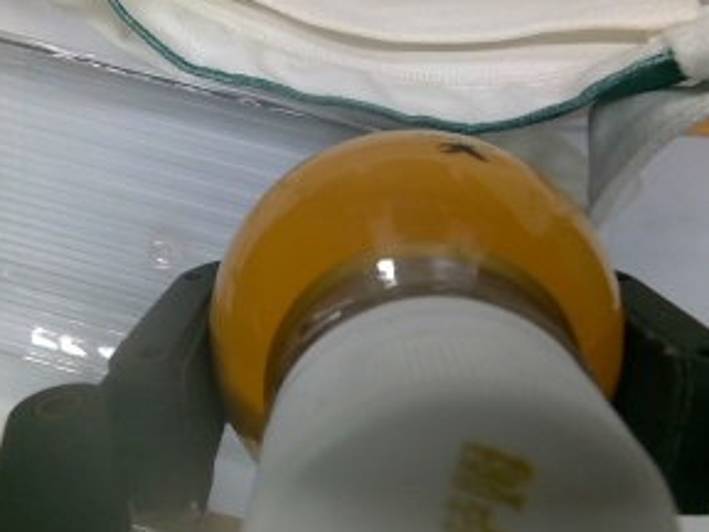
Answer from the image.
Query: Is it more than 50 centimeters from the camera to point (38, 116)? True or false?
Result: false
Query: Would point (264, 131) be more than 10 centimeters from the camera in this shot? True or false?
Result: true
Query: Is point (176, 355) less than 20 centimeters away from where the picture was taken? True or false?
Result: true
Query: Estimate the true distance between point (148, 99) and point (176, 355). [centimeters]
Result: The distance separating point (148, 99) and point (176, 355) is roughly 17.7 centimeters.
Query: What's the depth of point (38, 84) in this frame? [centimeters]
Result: Along the camera's viewing axis, point (38, 84) is 22.7 centimeters out.
